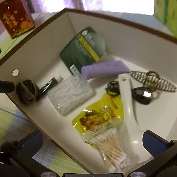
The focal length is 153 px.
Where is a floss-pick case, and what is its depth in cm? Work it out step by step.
Position in the image: (70, 96)
Edges: (53, 105), (87, 82)
Span in pixels = √((87 − 53)² + (105 − 82)²) = 41 px
Actual span ≈ 8.2 cm
Depth = focal length × actual span / span in pixels = 153 × 8.2 / 41 = 30.6 cm
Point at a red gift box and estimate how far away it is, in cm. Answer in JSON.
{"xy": [14, 16], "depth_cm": 43.1}
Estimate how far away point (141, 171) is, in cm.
6.1
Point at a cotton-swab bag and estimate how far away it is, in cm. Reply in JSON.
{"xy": [114, 151], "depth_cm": 20.1}
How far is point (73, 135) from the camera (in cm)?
27.7
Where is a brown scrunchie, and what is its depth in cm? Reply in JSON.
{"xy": [25, 91], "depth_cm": 29.4}
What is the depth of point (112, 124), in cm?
24.6
